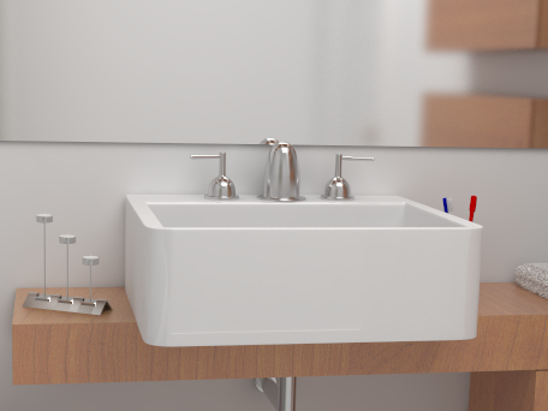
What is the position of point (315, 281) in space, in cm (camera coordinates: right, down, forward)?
(8, 14, 198)

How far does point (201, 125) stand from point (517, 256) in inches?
33.8

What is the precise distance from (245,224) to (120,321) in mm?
396

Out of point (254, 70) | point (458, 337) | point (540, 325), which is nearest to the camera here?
point (458, 337)

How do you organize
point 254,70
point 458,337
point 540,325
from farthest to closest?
point 254,70
point 540,325
point 458,337

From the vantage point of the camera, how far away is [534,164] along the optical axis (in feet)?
8.65

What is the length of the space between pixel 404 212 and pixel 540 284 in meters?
0.37

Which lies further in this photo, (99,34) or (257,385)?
(257,385)

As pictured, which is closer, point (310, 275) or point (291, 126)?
point (310, 275)

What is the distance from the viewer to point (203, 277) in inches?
76.2

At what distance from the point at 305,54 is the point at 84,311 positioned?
79cm

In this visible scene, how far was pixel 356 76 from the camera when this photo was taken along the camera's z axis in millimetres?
2506

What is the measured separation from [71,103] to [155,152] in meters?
0.22

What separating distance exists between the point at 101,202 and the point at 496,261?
0.98 m

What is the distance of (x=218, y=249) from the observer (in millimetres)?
1935

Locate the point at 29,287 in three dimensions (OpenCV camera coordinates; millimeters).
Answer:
(-558, 188, 2415)

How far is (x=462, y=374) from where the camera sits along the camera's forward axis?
2668mm

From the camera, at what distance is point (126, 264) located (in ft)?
7.77

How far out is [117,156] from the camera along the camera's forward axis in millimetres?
2420

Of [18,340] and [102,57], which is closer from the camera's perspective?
[18,340]

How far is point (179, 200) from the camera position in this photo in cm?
235

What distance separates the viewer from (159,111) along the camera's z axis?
242 cm

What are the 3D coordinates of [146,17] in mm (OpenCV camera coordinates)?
(-286, -419, 2388)
